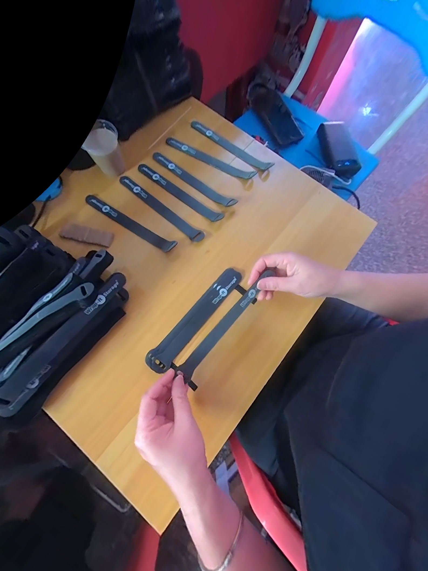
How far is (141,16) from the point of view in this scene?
360 millimetres

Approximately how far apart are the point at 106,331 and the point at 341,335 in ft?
1.322

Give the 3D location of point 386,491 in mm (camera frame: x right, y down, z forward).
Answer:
(119, 142, 137)

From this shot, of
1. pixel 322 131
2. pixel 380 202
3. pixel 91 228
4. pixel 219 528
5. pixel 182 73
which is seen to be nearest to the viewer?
pixel 219 528

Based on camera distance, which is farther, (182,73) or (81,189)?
(182,73)

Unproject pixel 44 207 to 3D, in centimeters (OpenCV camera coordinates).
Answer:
(-32.7, -15.0, 38.3)

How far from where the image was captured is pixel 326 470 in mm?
159

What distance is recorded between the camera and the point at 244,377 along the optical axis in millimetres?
315

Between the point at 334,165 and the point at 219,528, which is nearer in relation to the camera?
the point at 219,528

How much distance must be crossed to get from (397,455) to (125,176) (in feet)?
1.746

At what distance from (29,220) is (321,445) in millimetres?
558

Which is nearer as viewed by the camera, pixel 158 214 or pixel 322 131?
pixel 158 214

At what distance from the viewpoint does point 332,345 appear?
1.162 feet

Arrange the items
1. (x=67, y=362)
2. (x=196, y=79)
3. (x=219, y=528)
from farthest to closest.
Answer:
(x=196, y=79)
(x=67, y=362)
(x=219, y=528)

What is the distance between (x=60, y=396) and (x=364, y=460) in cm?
37.1

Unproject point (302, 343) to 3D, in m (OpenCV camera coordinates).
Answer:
(0.163, 0.107, 0.365)

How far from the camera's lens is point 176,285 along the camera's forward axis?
0.343 m

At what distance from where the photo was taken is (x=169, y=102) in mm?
479

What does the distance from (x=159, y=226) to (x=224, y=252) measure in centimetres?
13.0

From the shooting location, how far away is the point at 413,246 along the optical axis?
1.102m

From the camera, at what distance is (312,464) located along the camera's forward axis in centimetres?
17.3

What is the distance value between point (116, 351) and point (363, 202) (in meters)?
1.404

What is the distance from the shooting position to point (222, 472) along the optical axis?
0.649m
